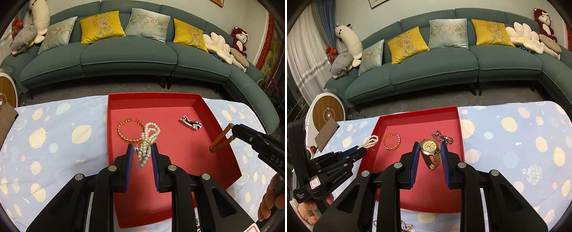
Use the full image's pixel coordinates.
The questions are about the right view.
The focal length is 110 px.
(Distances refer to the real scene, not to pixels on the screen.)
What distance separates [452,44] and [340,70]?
1.285 meters

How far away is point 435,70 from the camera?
29.23 inches

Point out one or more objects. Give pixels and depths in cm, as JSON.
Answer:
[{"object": "patterned worktop", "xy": [518, 142], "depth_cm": 19.8}]

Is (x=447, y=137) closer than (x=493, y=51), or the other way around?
(x=447, y=137)

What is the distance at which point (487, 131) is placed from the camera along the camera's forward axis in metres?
0.251

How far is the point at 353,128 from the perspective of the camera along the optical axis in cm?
40.3

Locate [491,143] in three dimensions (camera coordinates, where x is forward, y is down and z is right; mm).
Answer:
(225, 66, 146)

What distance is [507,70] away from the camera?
619mm

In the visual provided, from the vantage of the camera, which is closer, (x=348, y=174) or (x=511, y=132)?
(x=348, y=174)

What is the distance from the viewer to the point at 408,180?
0.210 feet

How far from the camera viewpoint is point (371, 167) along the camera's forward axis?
0.242 meters

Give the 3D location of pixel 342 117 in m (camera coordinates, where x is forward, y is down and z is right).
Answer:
(1.020, 0.021, -1.048)

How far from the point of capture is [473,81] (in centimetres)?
81.8

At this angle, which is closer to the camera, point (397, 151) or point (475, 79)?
point (397, 151)

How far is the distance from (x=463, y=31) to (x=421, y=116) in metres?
1.057

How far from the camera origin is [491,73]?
0.682m

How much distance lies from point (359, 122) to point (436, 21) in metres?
1.217

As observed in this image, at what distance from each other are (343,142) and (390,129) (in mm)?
256
